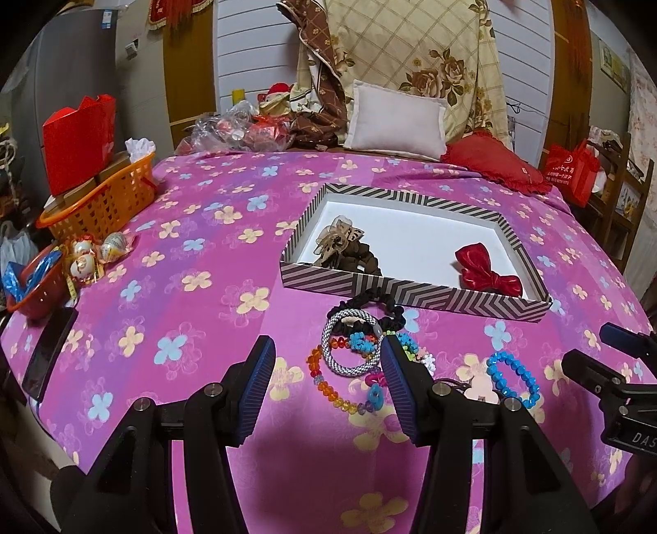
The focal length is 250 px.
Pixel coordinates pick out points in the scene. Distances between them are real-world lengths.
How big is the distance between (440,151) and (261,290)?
88.8 cm

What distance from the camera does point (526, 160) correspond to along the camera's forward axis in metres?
0.95

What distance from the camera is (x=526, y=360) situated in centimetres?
19.8

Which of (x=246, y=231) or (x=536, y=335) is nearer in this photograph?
(x=536, y=335)

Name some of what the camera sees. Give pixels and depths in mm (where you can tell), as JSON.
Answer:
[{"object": "red bow", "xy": [489, 275], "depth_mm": 270}, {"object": "striped box", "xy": [415, 298], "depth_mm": 247}, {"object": "black scrunchie", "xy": [368, 297], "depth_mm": 247}, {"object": "multicoloured bead bracelet", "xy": [327, 390]}, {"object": "blue bead bracelet", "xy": [513, 378]}, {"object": "grey-white woven bracelet", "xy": [349, 345]}]

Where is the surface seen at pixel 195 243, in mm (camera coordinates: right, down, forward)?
(-205, -50, 347)

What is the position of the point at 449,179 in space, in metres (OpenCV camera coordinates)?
(0.318, -0.255, 0.580)

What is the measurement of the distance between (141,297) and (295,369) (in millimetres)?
227

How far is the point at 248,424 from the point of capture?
73 millimetres

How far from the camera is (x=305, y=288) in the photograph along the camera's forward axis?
0.27 meters

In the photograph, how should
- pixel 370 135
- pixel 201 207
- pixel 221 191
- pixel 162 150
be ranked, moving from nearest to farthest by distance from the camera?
pixel 201 207, pixel 221 191, pixel 370 135, pixel 162 150

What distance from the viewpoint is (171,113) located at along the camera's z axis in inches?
39.22

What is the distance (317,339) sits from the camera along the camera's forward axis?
230 mm

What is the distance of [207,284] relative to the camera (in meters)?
0.28

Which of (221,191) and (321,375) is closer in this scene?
(321,375)

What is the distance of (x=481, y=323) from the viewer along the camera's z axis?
0.24 m

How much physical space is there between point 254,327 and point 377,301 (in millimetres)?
130

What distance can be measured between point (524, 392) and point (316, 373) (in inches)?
8.10
